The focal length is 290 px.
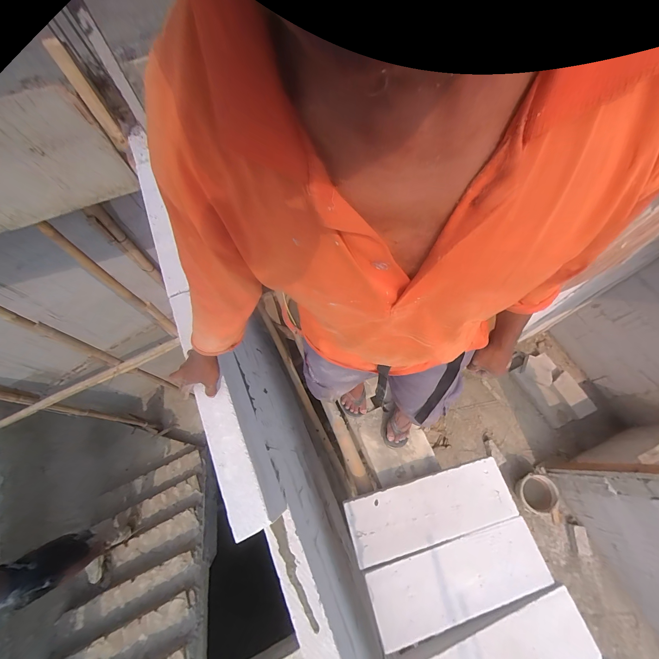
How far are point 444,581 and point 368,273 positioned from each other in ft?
3.775

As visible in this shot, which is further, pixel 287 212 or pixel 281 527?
pixel 281 527

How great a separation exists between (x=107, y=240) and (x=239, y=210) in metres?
2.412

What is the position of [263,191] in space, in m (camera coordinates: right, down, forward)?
(-0.047, -0.099, 0.208)

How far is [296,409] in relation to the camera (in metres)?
1.626

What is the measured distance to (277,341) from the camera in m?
1.637

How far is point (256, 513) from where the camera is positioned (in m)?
0.576

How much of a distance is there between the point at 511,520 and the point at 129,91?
6.197 ft

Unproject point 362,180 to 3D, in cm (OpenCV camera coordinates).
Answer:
(2.0, -9.0, 17.6)

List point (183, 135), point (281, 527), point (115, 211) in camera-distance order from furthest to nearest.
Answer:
point (115, 211) > point (281, 527) > point (183, 135)

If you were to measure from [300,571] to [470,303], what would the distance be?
76.4cm

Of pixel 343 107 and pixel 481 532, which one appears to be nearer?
pixel 343 107

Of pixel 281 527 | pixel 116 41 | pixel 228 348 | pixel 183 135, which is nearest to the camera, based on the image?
pixel 183 135

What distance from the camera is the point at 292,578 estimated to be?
681mm

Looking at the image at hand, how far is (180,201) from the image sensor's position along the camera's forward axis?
236 millimetres

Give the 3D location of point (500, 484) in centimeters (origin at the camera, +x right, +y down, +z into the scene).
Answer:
(62.5, 56.4, 106.2)

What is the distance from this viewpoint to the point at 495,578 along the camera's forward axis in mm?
933

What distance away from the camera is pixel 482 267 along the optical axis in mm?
211

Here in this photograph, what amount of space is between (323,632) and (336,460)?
3.273 feet

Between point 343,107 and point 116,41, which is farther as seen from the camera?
point 116,41

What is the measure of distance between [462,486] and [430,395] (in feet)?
1.987

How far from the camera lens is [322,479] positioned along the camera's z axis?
1.548 m

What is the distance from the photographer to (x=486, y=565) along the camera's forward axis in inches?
37.26
